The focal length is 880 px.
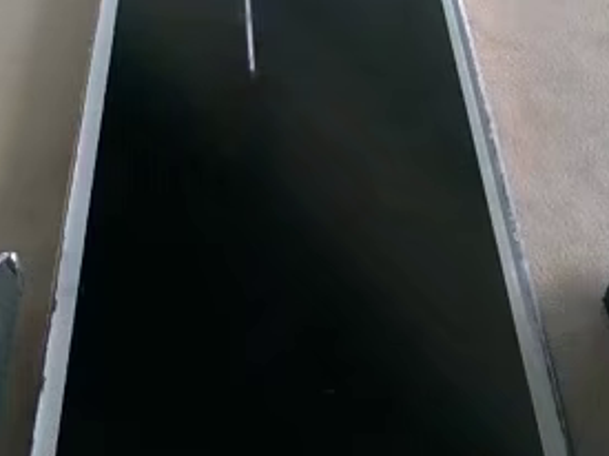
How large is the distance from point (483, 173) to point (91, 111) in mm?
53

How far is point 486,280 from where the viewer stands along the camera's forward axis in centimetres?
10.3

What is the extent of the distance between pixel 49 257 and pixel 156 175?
0.70 inches

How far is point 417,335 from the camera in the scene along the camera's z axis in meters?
0.099

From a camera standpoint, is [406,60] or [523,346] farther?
[406,60]

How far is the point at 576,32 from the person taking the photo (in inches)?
5.26

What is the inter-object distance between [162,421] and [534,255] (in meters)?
0.050

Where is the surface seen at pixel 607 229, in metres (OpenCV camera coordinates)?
(0.038, 0.000, 0.113)

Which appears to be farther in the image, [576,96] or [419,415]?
[576,96]

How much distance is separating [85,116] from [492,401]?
65mm

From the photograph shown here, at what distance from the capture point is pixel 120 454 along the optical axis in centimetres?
9.0

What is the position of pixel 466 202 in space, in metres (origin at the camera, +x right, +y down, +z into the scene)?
(0.020, -0.003, 0.110)

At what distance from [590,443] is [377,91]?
0.052 meters

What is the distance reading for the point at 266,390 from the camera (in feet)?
0.312

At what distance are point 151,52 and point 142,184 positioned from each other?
0.025 metres

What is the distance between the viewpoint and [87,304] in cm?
10.1

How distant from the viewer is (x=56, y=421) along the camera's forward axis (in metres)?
0.092

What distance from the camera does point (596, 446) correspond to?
99 millimetres

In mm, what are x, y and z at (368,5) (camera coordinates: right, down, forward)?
(10, -33, 132)

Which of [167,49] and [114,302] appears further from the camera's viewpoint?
[167,49]

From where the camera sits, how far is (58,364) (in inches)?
3.78
